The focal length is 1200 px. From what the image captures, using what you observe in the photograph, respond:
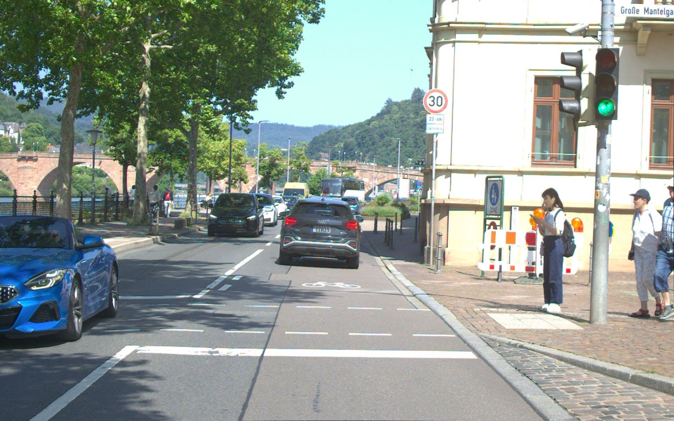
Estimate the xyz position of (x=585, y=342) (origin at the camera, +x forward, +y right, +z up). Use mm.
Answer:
(12589, 2626, -1418)

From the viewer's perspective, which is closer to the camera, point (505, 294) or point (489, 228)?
point (505, 294)

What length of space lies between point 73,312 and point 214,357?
161 centimetres

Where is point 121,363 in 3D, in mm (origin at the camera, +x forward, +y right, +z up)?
(10700, -1900, -1393)

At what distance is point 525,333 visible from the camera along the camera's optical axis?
13486 mm

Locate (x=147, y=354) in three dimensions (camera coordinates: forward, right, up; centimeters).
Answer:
(1124, -175, -138)

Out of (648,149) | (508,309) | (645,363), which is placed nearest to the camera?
(645,363)

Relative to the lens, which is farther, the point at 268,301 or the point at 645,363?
the point at 268,301

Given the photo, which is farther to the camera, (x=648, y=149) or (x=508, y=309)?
(x=648, y=149)

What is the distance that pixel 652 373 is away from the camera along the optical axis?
9.77 m

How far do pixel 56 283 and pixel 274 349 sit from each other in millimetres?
2245

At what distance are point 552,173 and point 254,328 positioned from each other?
15.7 m

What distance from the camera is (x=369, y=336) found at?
1317 cm

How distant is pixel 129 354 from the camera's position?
11.2 metres

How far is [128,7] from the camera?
3529 cm

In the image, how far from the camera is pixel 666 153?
27995 mm

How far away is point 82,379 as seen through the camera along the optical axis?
983 centimetres

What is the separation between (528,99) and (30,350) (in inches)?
725

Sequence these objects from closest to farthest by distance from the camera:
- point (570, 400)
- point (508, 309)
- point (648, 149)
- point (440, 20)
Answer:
1. point (570, 400)
2. point (508, 309)
3. point (648, 149)
4. point (440, 20)

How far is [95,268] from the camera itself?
12.9 m

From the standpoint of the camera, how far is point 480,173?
28.3 m

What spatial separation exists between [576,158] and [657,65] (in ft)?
9.18

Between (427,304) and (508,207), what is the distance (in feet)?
24.9
